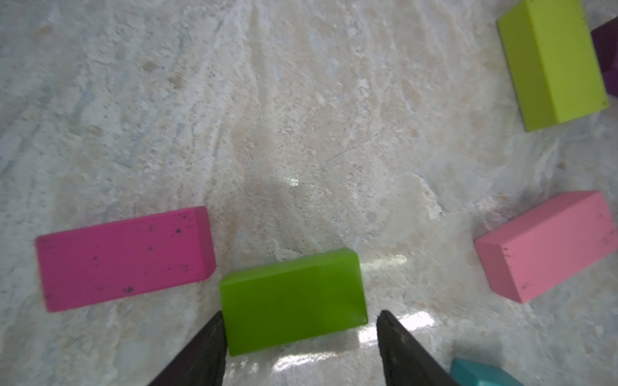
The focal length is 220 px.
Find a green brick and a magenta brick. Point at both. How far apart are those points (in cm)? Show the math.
Green brick: at (286, 302), depth ≈ 9.1 cm
Magenta brick: at (114, 260), depth ≈ 8.5 cm
Offset in the image plane ≈ 6.9 cm
Depth offset = 9.1 − 8.5 = 0.6 cm
Total distance = √(offset in the image plane² + depth offset²) = √(6.9² + 0.6²) = 6.9 cm
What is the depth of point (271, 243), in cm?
10.5
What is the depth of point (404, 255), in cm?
11.1
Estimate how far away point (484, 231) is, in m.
0.116
